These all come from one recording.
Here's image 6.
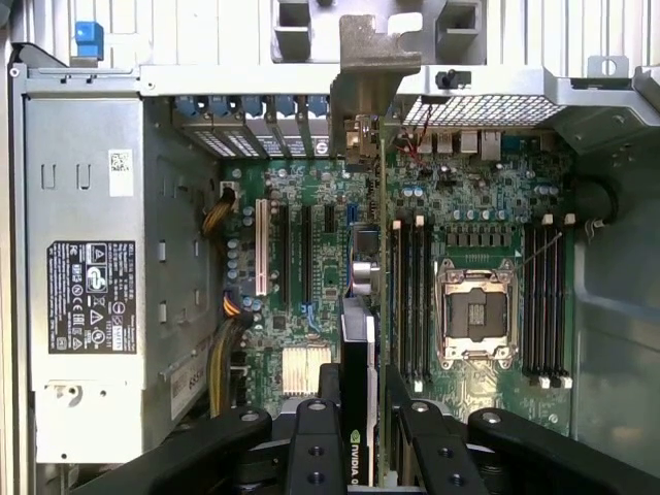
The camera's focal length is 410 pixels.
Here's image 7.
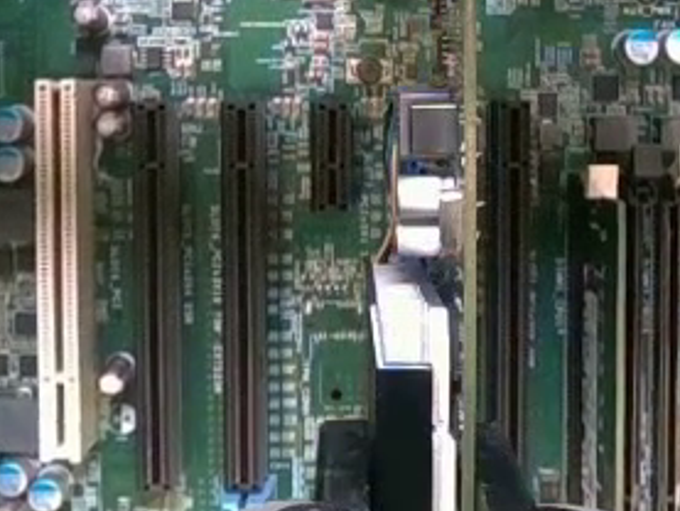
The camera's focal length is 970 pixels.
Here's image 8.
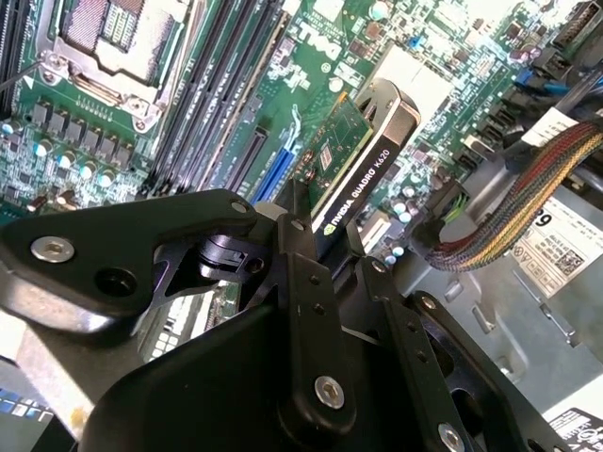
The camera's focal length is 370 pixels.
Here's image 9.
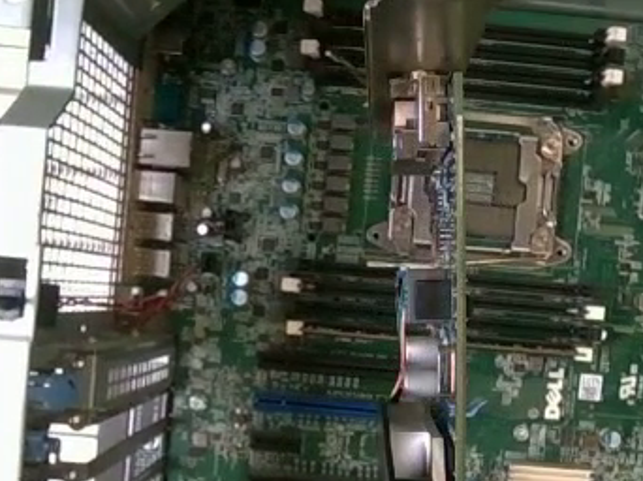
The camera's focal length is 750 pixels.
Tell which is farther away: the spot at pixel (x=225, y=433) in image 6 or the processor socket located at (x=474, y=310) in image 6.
The processor socket located at (x=474, y=310) in image 6
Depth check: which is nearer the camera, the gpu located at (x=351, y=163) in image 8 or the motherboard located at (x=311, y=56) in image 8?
The gpu
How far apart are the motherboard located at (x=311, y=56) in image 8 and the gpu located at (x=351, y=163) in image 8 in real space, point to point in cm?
12.2 cm
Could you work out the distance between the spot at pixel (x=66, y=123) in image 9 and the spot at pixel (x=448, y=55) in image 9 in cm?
14.9 cm
